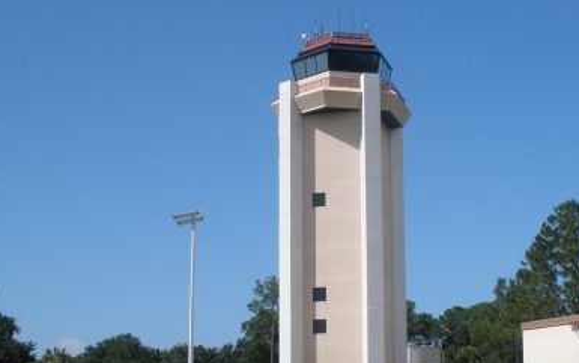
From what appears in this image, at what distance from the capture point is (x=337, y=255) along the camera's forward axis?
74891 millimetres

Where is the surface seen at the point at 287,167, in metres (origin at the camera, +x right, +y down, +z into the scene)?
(-0.10, -1.04, 76.08)

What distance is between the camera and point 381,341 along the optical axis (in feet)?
237

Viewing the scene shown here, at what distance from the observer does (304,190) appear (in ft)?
251

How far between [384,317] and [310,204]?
33.9 feet

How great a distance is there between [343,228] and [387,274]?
197 inches

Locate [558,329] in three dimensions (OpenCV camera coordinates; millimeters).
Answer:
(10200, 5588, 36774)

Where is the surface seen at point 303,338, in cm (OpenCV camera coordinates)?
(102, 1171, 7382)

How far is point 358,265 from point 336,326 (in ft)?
15.8

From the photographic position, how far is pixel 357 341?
240 feet

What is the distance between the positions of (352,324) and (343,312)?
3.75ft

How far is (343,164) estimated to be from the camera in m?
76.4

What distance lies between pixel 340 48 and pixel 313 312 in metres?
20.9

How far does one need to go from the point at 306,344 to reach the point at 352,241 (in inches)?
332

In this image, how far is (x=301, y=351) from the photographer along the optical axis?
241ft

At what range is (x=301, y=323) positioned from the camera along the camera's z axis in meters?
73.9

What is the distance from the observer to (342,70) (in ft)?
257

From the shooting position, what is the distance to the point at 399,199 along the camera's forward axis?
78.5m
